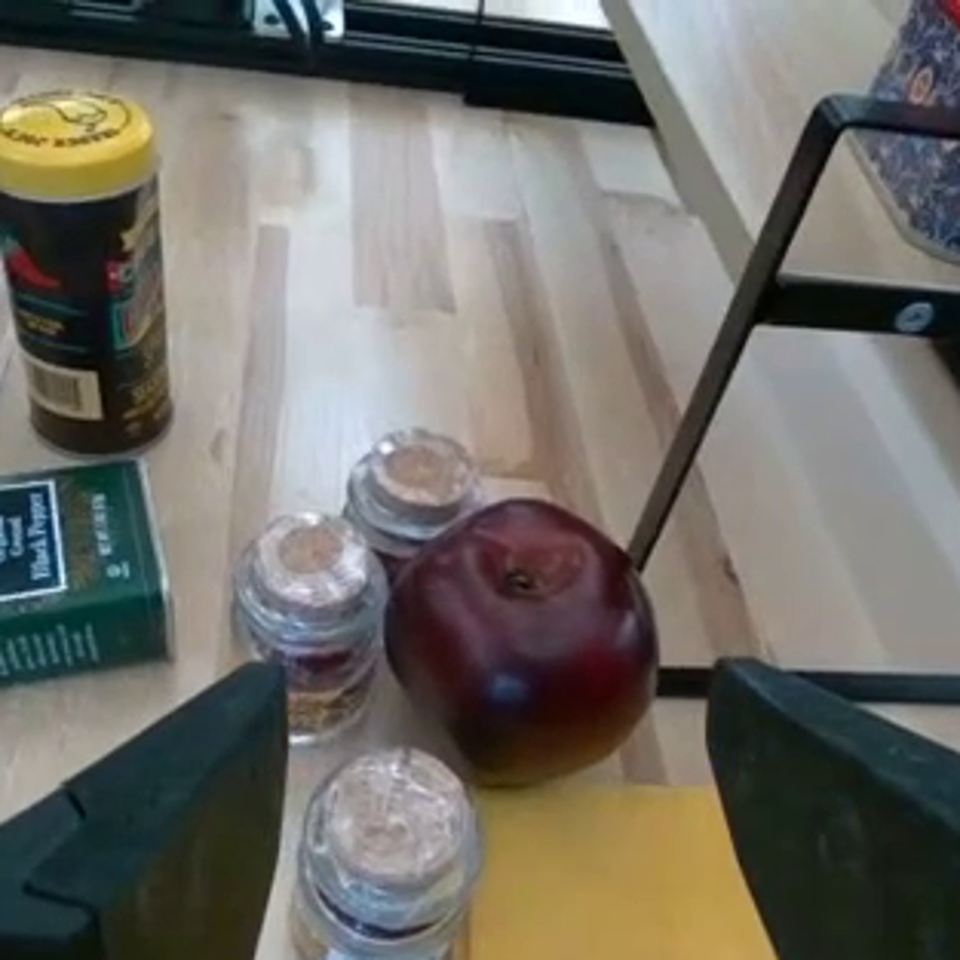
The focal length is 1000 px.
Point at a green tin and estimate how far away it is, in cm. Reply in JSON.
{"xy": [4, 565], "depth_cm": 26.7}
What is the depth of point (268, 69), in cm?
55.6
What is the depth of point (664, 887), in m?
0.257
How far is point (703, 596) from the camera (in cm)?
33.7
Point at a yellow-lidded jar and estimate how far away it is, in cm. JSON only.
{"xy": [65, 139], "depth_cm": 27.0}
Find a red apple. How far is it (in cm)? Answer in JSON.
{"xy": [516, 624], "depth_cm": 23.0}
